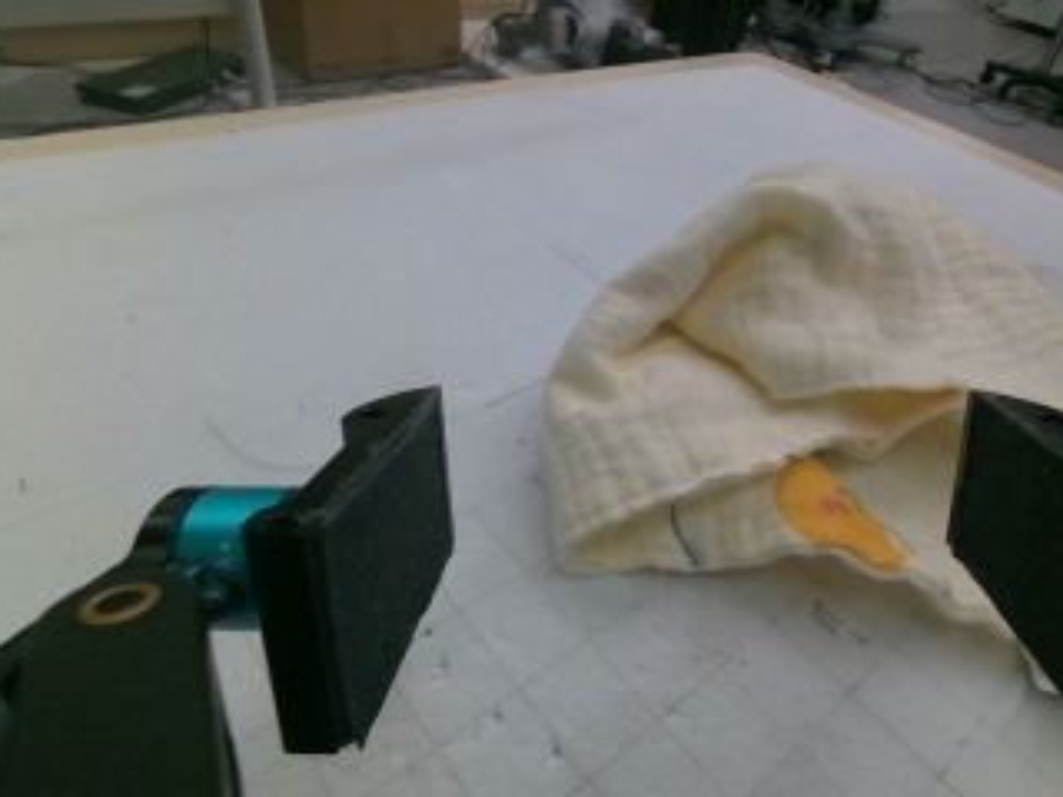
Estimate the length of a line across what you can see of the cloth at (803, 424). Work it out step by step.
Real span ≈ 13.1 cm
Endpoints: (643, 264), (988, 609)
Span in pixels = sqrt((988 - 643)^2 + (609 - 264)^2) = 488 px
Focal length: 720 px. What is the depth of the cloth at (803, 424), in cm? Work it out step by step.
Distance from the camera = focal length * real span / span in pixels = 720 * 13.1 / 488 = 19.3 cm
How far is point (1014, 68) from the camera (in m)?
3.19
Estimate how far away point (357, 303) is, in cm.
25.5
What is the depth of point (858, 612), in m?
0.19
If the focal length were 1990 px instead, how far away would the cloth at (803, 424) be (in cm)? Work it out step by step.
Distance from the camera = focal length * real span / span in pixels = 1990 * 13.1 / 488 = 53.4 cm
